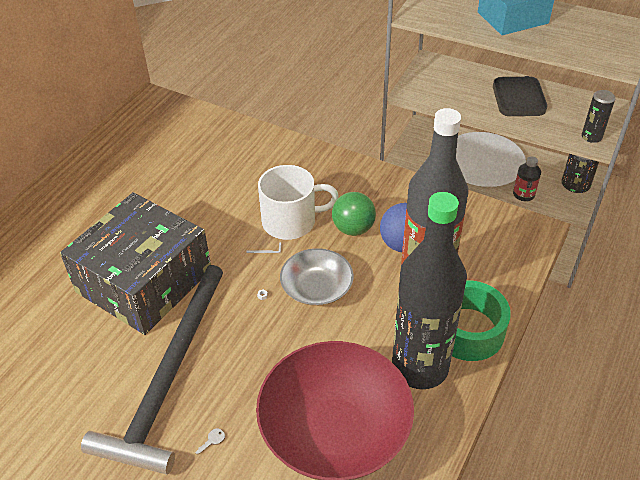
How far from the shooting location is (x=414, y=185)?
3.153 ft

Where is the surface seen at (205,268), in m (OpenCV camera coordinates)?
(-0.167, 0.041, 1.115)

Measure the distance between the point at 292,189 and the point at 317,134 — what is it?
1603 mm

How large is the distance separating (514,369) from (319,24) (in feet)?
5.978

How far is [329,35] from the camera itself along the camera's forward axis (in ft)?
10.556

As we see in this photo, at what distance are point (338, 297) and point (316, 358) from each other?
0.111 m

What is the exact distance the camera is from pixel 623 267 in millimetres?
2327

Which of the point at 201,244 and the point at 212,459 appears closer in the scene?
the point at 212,459

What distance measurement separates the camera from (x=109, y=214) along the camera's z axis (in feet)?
3.579

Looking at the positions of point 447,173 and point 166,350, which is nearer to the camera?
point 447,173

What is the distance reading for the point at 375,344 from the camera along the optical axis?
103.8cm

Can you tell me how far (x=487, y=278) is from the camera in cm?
111.3

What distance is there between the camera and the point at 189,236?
3.475ft

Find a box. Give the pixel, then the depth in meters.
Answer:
(137, 261), 1.029 meters

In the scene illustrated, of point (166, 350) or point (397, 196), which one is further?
point (397, 196)

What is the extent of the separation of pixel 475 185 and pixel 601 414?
710mm

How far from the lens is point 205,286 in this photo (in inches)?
42.47

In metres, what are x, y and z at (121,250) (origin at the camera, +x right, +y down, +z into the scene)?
(-0.270, 0.014, 1.044)
